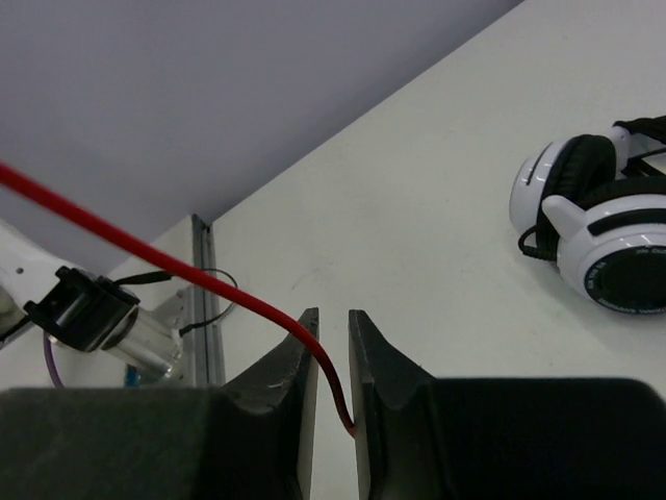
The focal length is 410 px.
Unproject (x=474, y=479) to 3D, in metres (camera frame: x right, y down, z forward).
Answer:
(0.010, 0.017, 0.030)

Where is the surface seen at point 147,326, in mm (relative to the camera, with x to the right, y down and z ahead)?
(-230, 89, 491)

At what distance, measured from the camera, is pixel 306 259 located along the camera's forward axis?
1.720 feet

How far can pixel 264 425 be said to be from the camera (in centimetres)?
4.4

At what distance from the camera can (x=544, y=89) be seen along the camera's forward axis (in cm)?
49.0

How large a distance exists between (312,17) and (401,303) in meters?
0.460

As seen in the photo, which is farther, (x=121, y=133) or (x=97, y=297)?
(x=121, y=133)

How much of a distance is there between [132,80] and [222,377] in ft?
1.470

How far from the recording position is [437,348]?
1.182ft

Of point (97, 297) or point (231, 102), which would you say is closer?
point (97, 297)

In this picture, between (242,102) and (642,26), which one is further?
(242,102)

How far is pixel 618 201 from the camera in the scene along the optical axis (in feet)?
0.825

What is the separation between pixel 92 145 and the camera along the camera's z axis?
2.079ft

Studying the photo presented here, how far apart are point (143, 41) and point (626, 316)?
65.6 cm

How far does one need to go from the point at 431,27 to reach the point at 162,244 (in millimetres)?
592

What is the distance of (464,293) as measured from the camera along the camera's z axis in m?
0.380

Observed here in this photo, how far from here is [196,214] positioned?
0.754m

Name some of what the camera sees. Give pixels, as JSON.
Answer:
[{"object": "red cable", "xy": [208, 276]}]
